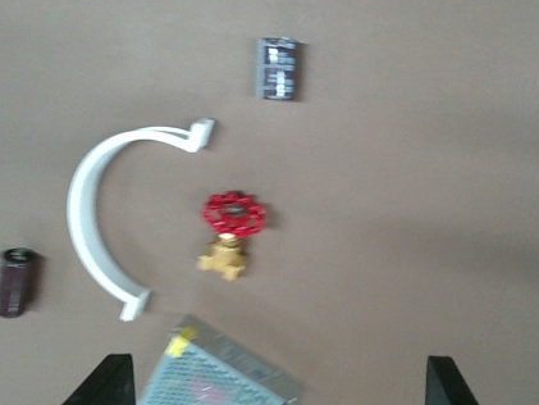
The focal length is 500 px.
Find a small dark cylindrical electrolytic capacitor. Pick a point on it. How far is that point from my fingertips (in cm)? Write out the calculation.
Where the fingertips would meet: pixel (280, 382), depth ≈ 16.4 cm
Small dark cylindrical electrolytic capacitor: pixel (14, 283), depth ≈ 46.3 cm
Forward = object depth - fingertip depth = 46.3 - 16.4 = 29.9 cm
Right of the fingertips ≈ -26.9 cm
Down from the fingertips ≈ 2.1 cm
Distance = sqrt(forward^2 + right^2 + down^2) = sqrt(29.9^2 + (-26.9)^2 + 2.1^2) = 40.3 cm
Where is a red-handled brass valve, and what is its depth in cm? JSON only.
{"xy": [232, 230], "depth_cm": 39.3}
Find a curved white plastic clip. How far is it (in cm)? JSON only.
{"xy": [85, 213], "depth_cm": 44.7}
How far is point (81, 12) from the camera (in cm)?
42.0
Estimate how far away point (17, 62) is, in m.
0.439
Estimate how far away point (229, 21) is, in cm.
40.2
